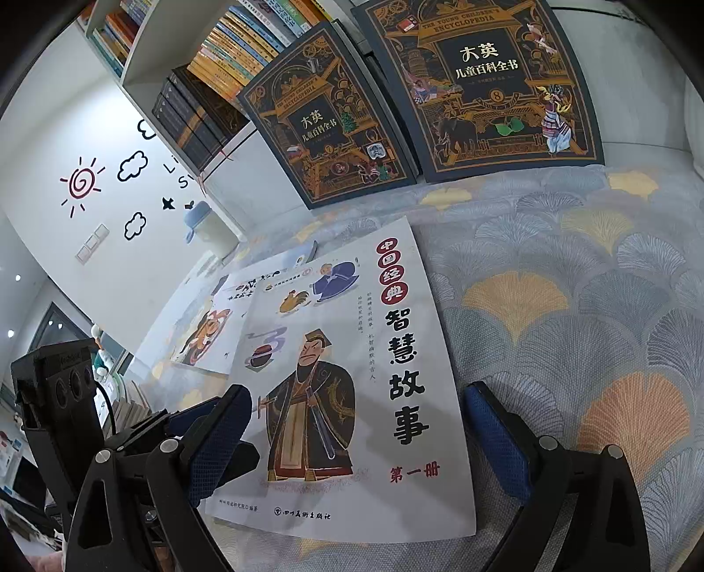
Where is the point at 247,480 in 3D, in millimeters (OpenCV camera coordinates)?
(-64, 103, 132)

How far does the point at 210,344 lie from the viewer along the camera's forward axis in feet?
0.896

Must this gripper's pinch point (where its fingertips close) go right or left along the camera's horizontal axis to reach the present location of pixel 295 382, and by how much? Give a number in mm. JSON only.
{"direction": "left", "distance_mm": 38}

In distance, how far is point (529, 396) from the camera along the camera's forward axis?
9.2 centimetres

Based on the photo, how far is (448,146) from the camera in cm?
22.8

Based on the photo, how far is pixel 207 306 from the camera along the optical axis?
378 mm

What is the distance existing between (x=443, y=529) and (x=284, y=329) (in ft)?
0.577

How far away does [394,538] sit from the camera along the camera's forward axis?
0.262 feet

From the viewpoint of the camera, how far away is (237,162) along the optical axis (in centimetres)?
42.7

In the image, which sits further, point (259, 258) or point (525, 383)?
point (259, 258)

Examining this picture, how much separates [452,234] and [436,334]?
92mm

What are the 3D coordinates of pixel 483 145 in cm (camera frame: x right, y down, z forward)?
(12.7, -16.1, 20.6)

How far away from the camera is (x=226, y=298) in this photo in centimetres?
34.4

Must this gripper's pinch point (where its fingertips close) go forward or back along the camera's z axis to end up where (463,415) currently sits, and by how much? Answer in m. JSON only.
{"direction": "back", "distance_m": 0.024}

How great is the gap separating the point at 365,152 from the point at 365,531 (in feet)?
1.152

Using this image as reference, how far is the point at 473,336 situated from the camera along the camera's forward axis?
12.7cm

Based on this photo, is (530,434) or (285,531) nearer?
(530,434)

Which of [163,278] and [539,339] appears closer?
[539,339]

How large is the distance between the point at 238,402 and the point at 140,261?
5.530 ft

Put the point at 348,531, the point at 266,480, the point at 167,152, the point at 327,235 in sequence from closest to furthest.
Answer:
the point at 348,531, the point at 266,480, the point at 327,235, the point at 167,152

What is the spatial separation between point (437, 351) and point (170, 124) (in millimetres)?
690

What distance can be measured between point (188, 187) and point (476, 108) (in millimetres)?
1851

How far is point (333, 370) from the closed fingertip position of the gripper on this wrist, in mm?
31

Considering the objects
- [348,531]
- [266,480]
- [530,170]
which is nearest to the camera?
[348,531]

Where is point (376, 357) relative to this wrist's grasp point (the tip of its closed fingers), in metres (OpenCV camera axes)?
(0.012, -0.010, 0.019)

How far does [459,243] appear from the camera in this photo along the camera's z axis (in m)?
0.180

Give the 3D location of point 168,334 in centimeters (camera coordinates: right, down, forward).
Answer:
(-35.8, 4.6, 43.7)
